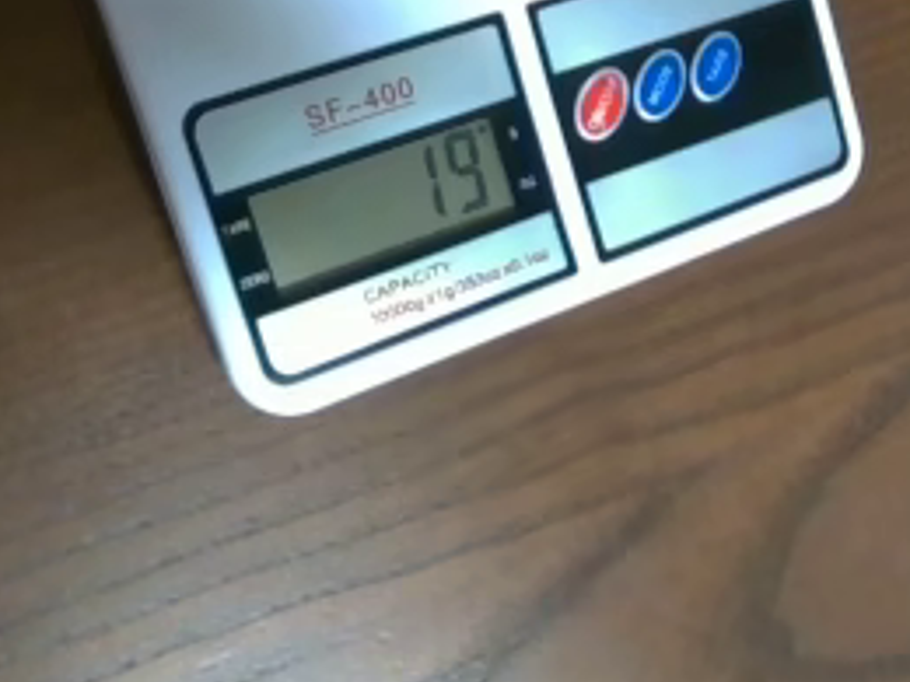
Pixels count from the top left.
The physical length of the display comes to roughly 0.051 metres.
Measured across, the display comes to 0.018 metres.
Straight-line distance, the scale at (467,8) to the display at (414,190): 0.038 metres.
